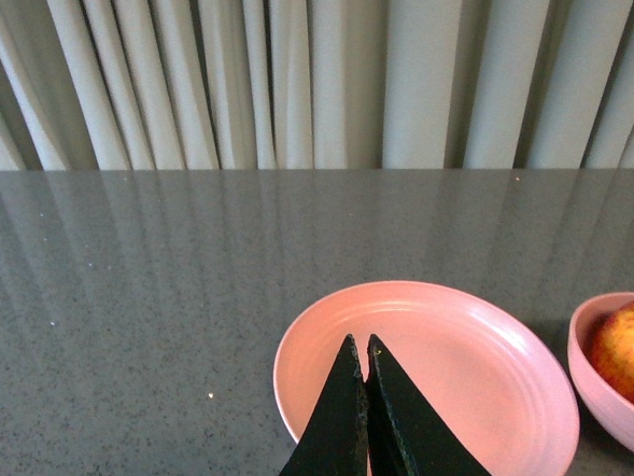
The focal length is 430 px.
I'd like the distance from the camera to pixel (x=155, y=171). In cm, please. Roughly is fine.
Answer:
about 68 centimetres
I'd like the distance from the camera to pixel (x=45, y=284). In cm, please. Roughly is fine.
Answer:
about 42 centimetres
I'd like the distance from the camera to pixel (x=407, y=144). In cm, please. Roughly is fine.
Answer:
about 66 centimetres
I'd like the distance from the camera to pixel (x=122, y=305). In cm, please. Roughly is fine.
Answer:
about 39 centimetres
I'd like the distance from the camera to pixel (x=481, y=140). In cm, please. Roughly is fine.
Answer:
about 66 centimetres
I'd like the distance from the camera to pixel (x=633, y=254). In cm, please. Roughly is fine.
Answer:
about 47 centimetres
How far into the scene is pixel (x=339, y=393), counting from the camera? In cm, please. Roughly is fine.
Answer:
about 8 centimetres
